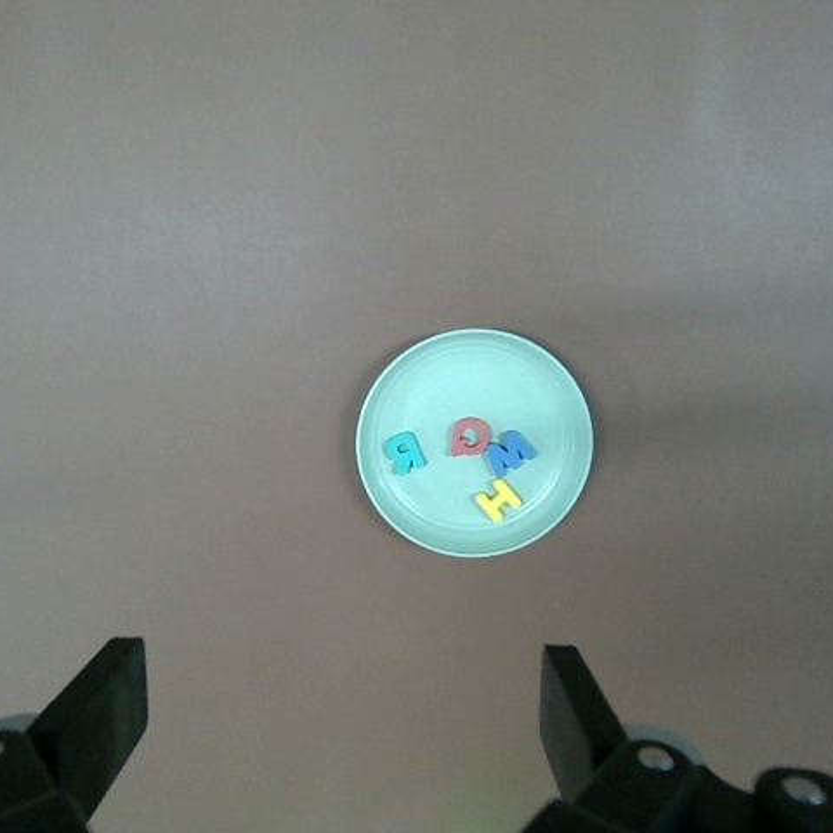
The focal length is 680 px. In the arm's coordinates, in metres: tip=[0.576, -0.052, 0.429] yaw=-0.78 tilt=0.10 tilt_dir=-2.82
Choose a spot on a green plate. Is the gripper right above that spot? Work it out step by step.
Green plate: pixel (491, 377)
Spot straight below the gripper: (398, 406)
Gap right in the image ≈ 0.081 m
Gap up in the image ≈ 0.024 m
Image right, in the arm's axes = (cos(yaw), sin(yaw)) = (cos(-0.78), sin(-0.78)) = (0.711, -0.703)
Image up, in the arm's axes = (-sin(yaw), cos(yaw)) = (0.703, 0.711)
Move = gap right · image right + gap up · image up = 0.081 · (0.711, -0.703) + 0.024 · (0.703, 0.711) = (0.074, -0.040) m
Target = tip + move = (0.576, -0.052) + (0.074, -0.040) = (0.650, -0.092) m
Length of the move = √(0.074² + (-0.040)²) = 0.084 m
Lined up (within 0.02 m)? 0.084 ≥ 0.02, so no
